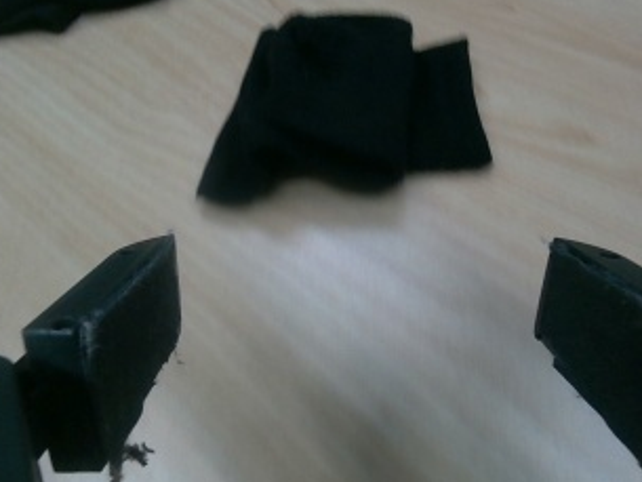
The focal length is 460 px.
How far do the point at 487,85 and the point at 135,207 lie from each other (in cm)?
16.0

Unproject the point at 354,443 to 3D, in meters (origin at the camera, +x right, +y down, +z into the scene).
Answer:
(0.010, 0.059, 0.132)

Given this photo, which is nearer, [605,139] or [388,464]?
[388,464]

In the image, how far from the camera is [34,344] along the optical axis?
62 millimetres

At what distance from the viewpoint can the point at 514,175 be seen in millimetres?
178

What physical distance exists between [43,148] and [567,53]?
0.799 feet

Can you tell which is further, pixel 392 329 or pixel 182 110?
pixel 182 110

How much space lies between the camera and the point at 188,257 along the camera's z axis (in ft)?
0.552

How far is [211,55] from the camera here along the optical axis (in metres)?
0.229

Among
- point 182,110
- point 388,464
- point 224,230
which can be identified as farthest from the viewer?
point 182,110

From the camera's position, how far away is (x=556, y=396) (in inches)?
5.32

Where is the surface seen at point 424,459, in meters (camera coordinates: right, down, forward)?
(0.029, 0.062, 0.129)

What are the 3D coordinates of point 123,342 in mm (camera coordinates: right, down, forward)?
(-32, 16, 73)

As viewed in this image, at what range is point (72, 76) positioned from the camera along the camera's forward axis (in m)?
0.228

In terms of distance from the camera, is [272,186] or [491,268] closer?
[491,268]

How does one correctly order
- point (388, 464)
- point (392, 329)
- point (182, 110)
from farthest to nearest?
point (182, 110) > point (392, 329) > point (388, 464)

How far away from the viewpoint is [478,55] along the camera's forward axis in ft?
0.705

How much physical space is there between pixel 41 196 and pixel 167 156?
0.055 m

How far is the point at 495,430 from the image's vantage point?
0.432 feet

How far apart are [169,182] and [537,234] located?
0.144 m

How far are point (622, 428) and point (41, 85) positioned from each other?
0.876 ft

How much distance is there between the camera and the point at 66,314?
6.5 centimetres

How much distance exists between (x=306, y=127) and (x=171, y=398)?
0.103 metres
